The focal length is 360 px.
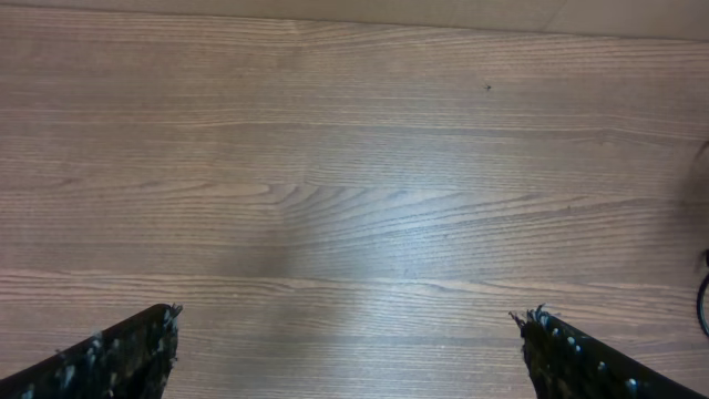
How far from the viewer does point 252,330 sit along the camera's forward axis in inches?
17.82

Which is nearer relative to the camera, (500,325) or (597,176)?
(500,325)

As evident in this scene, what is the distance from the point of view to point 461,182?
1.646 ft

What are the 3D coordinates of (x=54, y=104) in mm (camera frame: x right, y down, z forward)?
(-421, -134, 497)

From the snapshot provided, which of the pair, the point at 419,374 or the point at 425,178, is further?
the point at 425,178

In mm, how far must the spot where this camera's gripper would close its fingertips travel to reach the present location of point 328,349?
390

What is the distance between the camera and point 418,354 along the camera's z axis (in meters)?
0.46

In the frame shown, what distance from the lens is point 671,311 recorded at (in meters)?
0.48

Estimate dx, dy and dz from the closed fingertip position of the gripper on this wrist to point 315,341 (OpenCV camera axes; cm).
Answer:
(-5.1, 14.4, 35.8)

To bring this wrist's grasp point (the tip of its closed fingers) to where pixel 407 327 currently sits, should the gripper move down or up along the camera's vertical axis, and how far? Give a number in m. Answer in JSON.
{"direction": "down", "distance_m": 0.129}

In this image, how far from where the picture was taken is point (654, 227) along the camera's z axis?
0.50 metres

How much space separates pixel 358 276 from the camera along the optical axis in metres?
0.47

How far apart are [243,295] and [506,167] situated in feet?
1.31

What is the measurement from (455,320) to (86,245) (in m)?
0.49

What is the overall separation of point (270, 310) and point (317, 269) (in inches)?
3.06

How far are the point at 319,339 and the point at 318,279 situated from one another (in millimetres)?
74

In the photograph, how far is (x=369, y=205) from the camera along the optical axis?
1.606ft

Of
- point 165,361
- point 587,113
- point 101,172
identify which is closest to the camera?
point 165,361

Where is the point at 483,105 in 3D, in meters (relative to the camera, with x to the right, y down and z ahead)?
(0.186, -0.139, 0.525)

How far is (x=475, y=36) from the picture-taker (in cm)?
54.6

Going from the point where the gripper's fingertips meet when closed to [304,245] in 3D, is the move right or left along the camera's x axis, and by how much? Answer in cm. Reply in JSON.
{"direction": "left", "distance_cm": 6.8}

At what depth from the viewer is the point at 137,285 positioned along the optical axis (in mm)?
457

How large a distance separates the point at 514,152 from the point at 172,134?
18.99 inches

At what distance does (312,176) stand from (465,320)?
0.28 meters

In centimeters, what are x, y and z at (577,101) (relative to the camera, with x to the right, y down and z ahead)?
(33.1, -14.9, 53.3)

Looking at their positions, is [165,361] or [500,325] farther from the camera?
[500,325]

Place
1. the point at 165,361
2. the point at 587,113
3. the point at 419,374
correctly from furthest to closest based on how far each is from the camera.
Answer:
the point at 587,113 > the point at 419,374 > the point at 165,361
